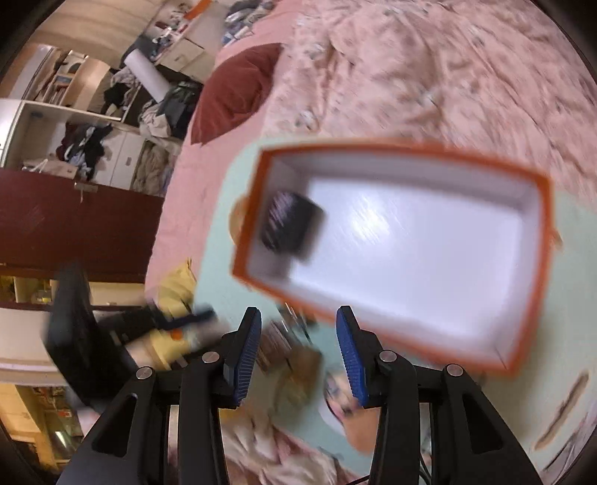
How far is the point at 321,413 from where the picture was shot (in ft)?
0.721

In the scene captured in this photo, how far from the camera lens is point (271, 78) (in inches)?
24.78

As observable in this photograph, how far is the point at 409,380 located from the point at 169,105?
6.206 ft

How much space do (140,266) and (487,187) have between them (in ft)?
6.847

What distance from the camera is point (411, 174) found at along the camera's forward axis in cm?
15.4

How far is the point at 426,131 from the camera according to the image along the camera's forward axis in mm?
261

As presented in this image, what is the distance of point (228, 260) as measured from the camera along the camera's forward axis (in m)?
0.341

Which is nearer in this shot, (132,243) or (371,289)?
(371,289)

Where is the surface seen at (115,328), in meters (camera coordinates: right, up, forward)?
(-0.184, -0.073, 0.169)

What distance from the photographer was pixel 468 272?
145mm

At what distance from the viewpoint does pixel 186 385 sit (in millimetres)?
60

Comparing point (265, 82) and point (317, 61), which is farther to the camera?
point (265, 82)

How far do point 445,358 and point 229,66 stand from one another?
0.986 metres

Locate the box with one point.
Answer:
(537, 261)

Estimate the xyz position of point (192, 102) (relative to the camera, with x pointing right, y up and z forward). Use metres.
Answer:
(-0.791, 1.150, 1.306)

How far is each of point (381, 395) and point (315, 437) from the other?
0.237 meters

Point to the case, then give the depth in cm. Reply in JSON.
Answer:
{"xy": [289, 226], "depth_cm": 21.3}

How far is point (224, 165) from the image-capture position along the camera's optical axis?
77.2 centimetres
